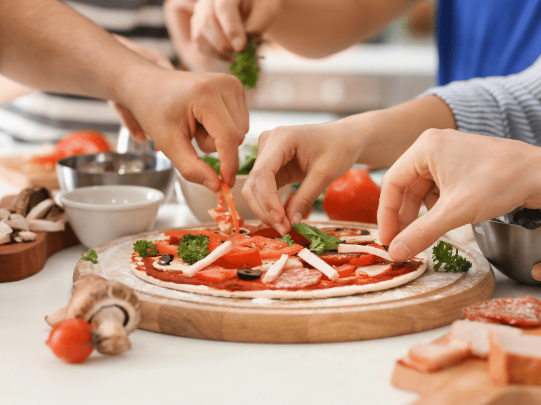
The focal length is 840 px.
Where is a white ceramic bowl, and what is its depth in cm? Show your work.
Location: (209, 198)
Edge pixels: (182, 197), (285, 200)
Size in the image = √((285 − 182)² + (200 − 197)²) = 103 px
Real size ≈ 13.0 cm
Distance from the camera = focal length × real size ÷ size in the image = 840 × 13.0 ÷ 103 = 106.0 cm
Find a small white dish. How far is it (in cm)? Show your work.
Location: (110, 211)
Edge pixels: (67, 215), (160, 204)
Size in the image = √((160 − 67)² + (215 − 204)²) = 94 px
Real size ≈ 10.8 cm
Distance from the camera = focal length × real size ÷ size in the image = 840 × 10.8 ÷ 94 = 96.5 cm
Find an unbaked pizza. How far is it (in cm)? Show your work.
Location: (269, 260)
Edge pixels: (132, 256), (425, 266)
Size in the image = √((425 − 132)² + (266 − 256)²) = 293 px
Real size ≈ 29.3 cm
Distance from the camera = focal length × real size ÷ size in the image = 840 × 29.3 ÷ 293 = 84.0 cm
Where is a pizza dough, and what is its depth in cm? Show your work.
Location: (293, 283)
Edge pixels: (136, 275), (425, 271)
Size in the image = √((425 − 136)² + (275 − 271)²) = 289 px
Real size ≈ 26.6 cm
Distance from the camera = focal length × real size ÷ size in the image = 840 × 26.6 ÷ 289 = 77.3 cm
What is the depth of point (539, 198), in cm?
72.3
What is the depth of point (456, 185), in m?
0.731
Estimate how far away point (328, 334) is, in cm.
71.7
